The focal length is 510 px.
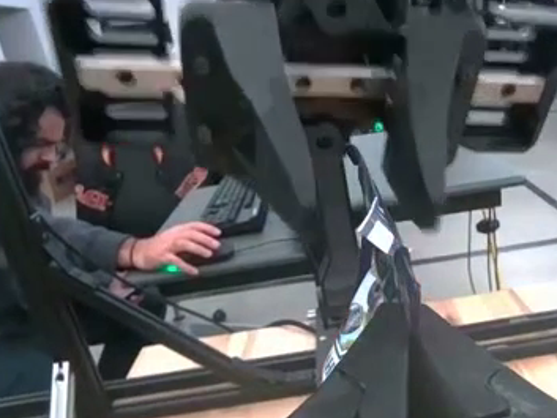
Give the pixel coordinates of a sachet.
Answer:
(363, 297)

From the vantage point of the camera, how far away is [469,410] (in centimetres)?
5.9

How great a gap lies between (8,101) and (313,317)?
0.798 meters

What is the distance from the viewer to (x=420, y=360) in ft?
0.257

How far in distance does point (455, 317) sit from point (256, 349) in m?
0.310

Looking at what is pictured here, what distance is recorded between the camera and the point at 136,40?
0.628 ft

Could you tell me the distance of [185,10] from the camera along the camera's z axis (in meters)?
0.166

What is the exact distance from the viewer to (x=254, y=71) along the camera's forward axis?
0.161m

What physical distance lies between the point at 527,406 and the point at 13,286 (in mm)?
1356

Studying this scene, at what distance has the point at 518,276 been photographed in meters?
2.463

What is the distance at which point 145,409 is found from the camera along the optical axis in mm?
696

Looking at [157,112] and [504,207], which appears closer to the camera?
[157,112]

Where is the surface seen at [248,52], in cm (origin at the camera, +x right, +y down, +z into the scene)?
(-0.8, -4.8, 16.3)

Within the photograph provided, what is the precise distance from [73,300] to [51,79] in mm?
767

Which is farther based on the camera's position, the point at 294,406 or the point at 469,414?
the point at 294,406

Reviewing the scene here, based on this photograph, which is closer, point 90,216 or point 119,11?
point 119,11

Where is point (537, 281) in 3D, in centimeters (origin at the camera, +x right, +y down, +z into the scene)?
(129.7, 36.1, 238.8)

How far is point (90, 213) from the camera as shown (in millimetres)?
2237
